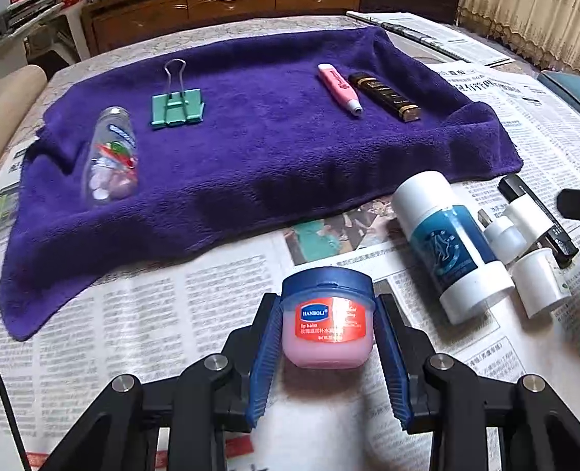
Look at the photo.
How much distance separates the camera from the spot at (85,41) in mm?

about 1348 millimetres

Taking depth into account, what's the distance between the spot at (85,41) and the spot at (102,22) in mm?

about 155 millimetres

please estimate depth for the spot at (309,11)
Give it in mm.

about 1700 millimetres

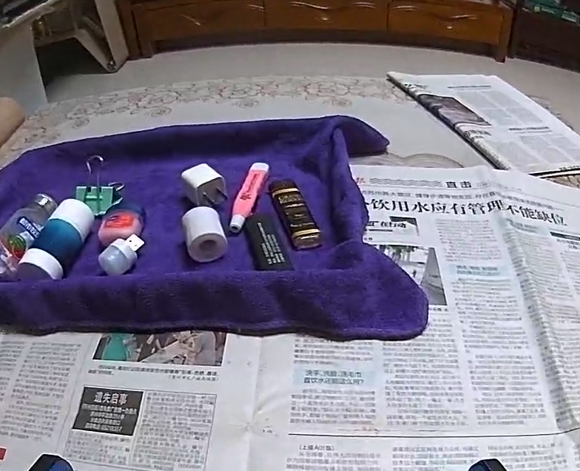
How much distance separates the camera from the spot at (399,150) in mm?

about 455 millimetres

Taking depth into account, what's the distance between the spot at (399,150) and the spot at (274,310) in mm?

about 255 millimetres

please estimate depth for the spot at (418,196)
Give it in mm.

about 392 millimetres

